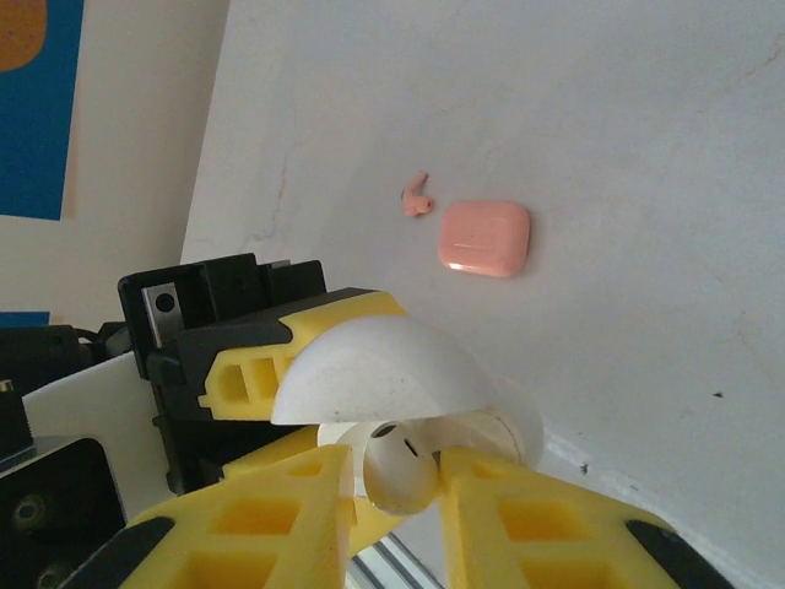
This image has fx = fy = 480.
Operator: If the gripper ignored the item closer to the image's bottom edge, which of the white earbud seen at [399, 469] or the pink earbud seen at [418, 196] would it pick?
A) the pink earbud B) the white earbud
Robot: A
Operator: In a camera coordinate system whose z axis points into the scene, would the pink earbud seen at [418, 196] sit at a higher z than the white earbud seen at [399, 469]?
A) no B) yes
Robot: B
